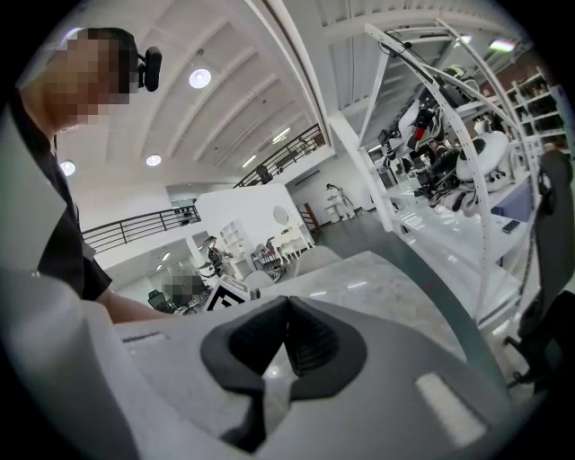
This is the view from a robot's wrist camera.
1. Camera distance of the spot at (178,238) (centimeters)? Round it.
437 cm
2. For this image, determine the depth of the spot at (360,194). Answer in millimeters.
4997 mm
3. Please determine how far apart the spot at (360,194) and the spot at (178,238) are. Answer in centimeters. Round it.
739 cm
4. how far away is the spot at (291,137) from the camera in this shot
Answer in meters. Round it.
6.78 m
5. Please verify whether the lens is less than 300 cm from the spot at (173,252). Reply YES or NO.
NO
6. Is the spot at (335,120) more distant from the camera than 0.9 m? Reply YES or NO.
YES
